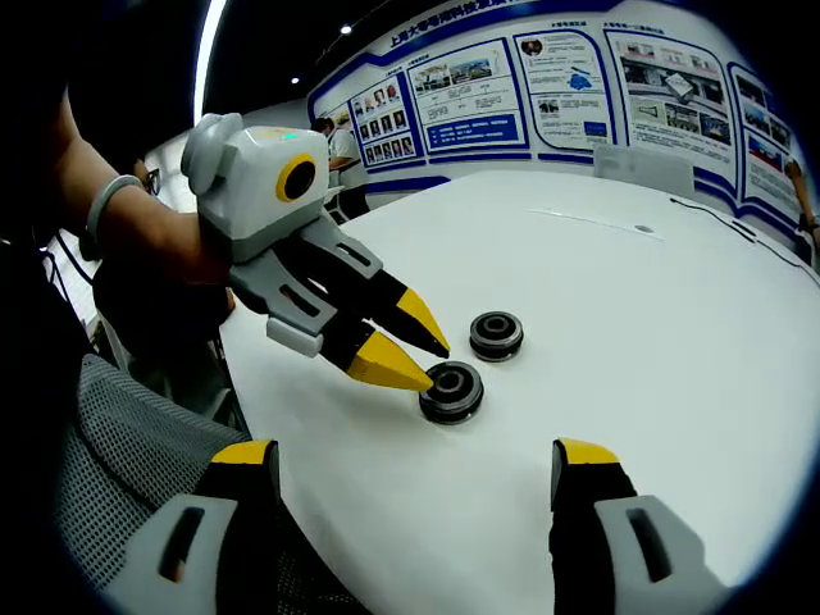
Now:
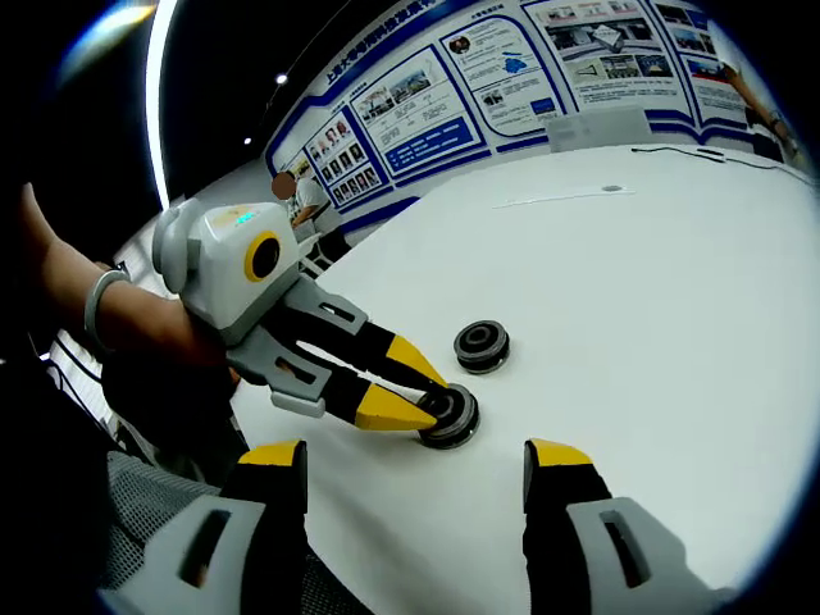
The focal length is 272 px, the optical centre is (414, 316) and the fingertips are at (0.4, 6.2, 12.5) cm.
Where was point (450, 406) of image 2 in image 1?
[459, 384]
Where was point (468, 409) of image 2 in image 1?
[475, 391]
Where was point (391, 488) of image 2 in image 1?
[378, 456]
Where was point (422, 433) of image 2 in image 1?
[421, 402]
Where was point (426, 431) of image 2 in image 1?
[425, 400]
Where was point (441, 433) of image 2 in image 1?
[442, 408]
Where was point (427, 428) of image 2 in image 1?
[426, 395]
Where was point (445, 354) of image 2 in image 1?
[458, 332]
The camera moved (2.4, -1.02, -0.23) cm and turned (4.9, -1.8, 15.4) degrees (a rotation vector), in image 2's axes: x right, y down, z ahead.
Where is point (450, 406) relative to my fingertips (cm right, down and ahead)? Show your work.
Match in image 1: (459, 384)
Lens distortion: small
Corrected for the turn = (459, 384) rotated by (-4.9, 1.8, -15.4) degrees = (489, 393)
Disparity in x = 489 − 450 = 39 px
Pixels from centre = 489 − 414 = 75 px
Depth = (focal length × move right − pixels from centre × move ahead) / disparity = (272 × 2.4 − 75 × (-0.23)) / 39 = (652.8 − (-17.25)) / 39 = 670.05 / 39 = 17.2 cm
Right of the camera ≈ 2.3 cm
Down from the camera ≈ 6.0 cm
From the fingertips = (right, down, depth) − fingertips = (2.3, 6.0, 17.2) − (0.4, 6.2, 12.5) = (1.9, -0.2, 4.7) cm
If I closed now, would that point be between the fingertips? no
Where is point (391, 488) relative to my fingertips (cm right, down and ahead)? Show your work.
Match in image 1: (378, 456)
Lens distortion: too large to triangulate
Depth by eye ≈ 15.2 cm
Right of the camera ≈ -1.5 cm
Down from the camera ≈ 11.3 cm
From the fingertips = (right, down, depth) − fingertips = (-1.5, 11.3, 15.2) − (0.4, 6.2, 12.5) = (-1.9, 5.1, 2.7) cm
If I closed now, would that point be between the fingertips? no
